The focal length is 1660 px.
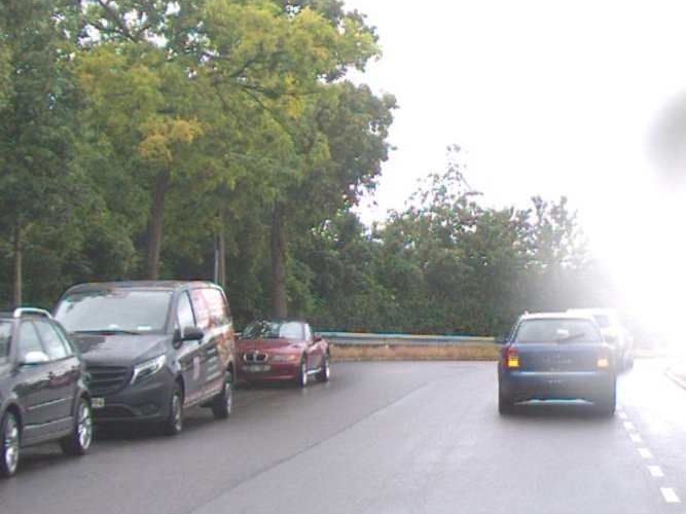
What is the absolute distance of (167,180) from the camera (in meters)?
32.6

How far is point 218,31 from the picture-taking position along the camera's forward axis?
3108cm

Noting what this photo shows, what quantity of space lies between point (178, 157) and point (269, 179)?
3333 millimetres

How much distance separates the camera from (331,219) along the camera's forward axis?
52701 millimetres

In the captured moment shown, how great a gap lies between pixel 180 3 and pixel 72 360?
13839mm

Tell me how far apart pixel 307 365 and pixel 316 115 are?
30.8ft

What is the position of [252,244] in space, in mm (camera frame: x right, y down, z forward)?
(-2507, -325, 47759)

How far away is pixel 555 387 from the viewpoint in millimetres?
22984

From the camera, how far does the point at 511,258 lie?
59.5m

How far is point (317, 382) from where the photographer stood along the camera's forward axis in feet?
114

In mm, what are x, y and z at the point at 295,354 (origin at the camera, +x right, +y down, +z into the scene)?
(-891, 1785, 32544)

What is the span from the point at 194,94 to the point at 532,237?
1282 inches

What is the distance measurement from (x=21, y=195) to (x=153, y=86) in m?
5.45

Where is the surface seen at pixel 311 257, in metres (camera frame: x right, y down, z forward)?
(-1.00, 0.01, 54.85)

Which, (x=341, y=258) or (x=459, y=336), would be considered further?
(x=459, y=336)

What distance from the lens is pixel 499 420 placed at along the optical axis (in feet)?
76.7

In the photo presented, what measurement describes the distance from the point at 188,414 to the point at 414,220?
40354 mm

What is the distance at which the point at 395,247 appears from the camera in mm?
56855

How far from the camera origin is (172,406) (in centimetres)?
2094
